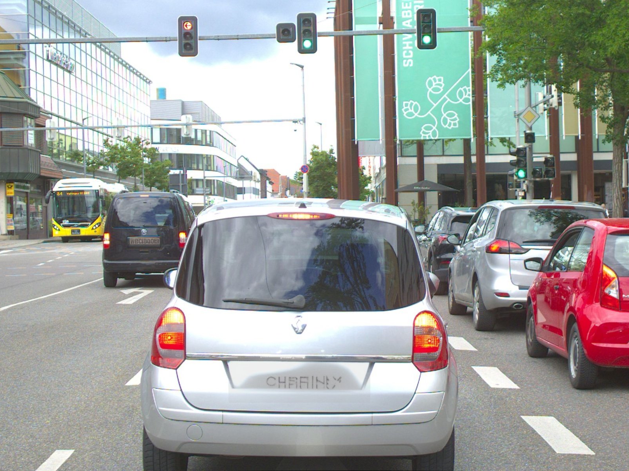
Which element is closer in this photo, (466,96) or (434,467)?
(434,467)

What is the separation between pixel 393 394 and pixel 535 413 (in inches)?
149

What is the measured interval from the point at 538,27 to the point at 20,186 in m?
52.1

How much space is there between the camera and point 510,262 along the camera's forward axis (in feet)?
53.1

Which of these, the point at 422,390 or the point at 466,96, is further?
the point at 466,96

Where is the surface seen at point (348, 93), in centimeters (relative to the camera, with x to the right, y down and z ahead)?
(201, -827, 7860)

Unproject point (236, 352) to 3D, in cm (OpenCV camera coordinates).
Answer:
(-39, 58, 671)

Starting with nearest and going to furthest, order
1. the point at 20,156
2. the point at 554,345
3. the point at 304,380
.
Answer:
the point at 304,380, the point at 554,345, the point at 20,156

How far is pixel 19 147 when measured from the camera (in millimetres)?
72553

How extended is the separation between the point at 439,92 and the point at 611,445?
186ft

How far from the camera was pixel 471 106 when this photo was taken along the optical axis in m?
64.7

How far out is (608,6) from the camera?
23.6 metres

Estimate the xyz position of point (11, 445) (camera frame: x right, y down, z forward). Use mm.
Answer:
(-1951, 1347, 8720)

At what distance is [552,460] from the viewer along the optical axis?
826 cm

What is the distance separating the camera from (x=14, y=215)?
73629 mm

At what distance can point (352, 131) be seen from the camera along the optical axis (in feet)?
231

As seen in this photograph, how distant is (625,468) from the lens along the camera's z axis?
26.6 ft

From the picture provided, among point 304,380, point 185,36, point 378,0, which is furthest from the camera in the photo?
point 378,0

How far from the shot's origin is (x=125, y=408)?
33.0ft

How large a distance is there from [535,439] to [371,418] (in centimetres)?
260

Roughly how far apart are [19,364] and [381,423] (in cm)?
706

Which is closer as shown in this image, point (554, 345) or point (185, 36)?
point (554, 345)

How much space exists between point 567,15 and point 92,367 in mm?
17619
